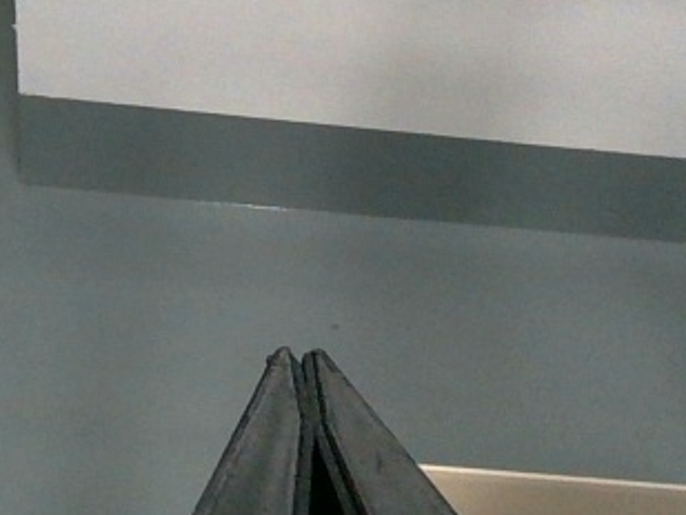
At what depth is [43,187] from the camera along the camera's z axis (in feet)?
3.337

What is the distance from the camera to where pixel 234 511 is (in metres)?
0.073

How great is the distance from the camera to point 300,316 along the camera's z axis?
91.9 centimetres

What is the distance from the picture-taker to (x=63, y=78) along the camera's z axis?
932mm

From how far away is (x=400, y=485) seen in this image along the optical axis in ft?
0.259

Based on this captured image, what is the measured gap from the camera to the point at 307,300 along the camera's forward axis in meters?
0.940

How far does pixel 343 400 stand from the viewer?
89 millimetres

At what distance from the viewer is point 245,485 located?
0.075m
